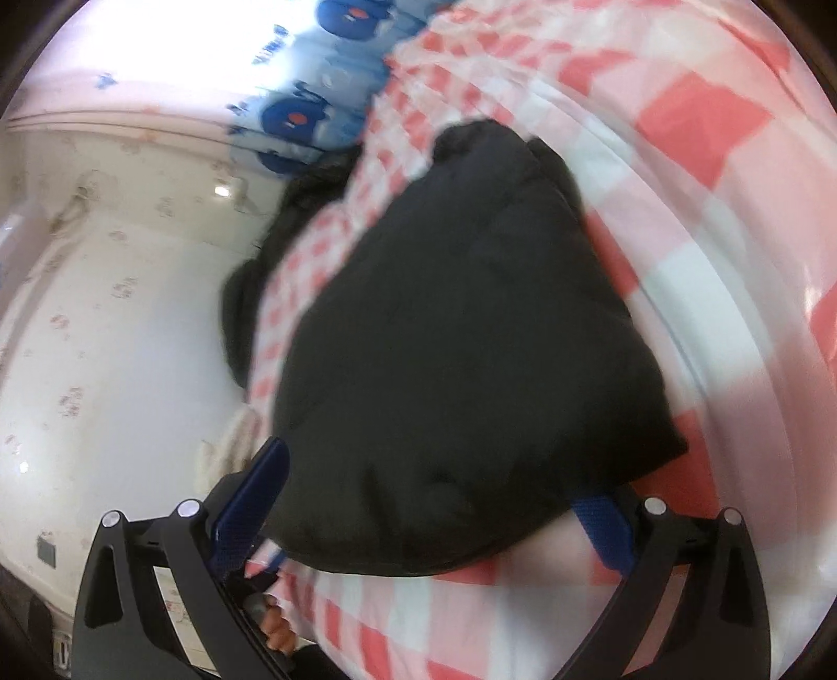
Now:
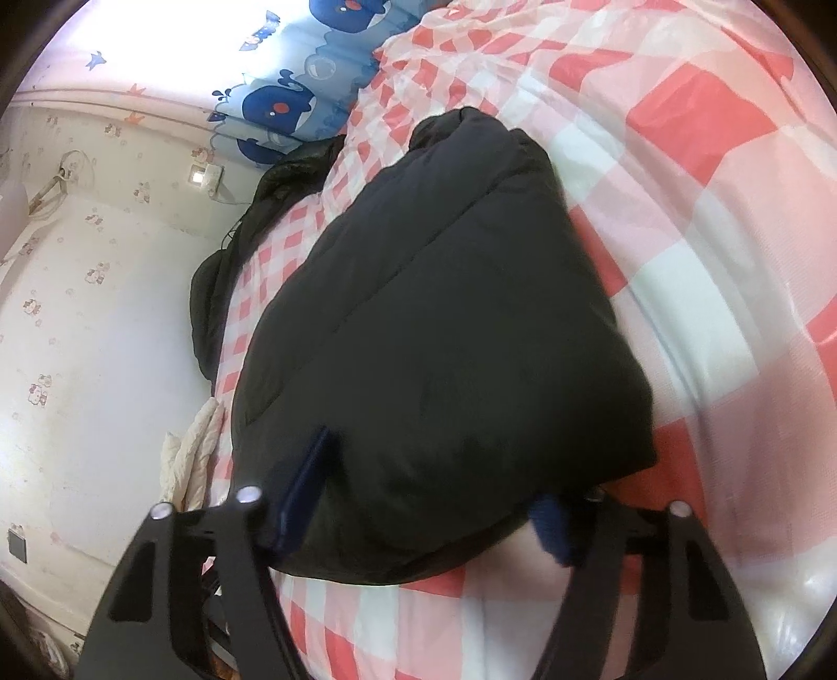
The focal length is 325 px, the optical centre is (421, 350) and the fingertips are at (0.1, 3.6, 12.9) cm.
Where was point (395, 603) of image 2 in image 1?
[430, 594]
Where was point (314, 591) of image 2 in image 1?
[350, 586]
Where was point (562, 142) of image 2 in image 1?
[575, 146]
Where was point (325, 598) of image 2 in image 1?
[361, 593]
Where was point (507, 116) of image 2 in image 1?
[523, 121]
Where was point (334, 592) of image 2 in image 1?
[369, 586]
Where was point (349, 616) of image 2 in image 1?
[383, 610]
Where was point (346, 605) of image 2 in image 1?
[381, 599]
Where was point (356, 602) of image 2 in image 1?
[392, 595]
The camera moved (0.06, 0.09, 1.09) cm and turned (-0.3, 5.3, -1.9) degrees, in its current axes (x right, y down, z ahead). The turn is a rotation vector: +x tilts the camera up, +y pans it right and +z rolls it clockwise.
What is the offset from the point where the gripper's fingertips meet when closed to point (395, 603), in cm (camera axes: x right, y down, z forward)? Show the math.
Same point in image 1: (430, 594)
Lens distortion: too large to triangulate
Depth by eye ≈ 14.1 cm
Right of the camera ≈ -1.4 cm
Down from the camera ≈ 14.2 cm
Offset = (right, down, depth) − fingertips = (-1.4, 14.2, 14.1) − (0.1, 3.6, 12.9) = (-1.5, 10.6, 1.2) cm
Would the fingertips close on that exact spot? no
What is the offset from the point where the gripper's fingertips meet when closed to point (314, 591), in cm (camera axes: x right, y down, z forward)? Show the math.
Same point in image 1: (350, 586)
Lens distortion: too large to triangulate
Depth by eye ≈ 20.5 cm
Right of the camera ≈ -8.9 cm
Down from the camera ≈ 20.1 cm
Offset = (right, down, depth) − fingertips = (-8.9, 20.1, 20.5) − (0.1, 3.6, 12.9) = (-9.0, 16.5, 7.6) cm
Would the fingertips close on that exact spot? no
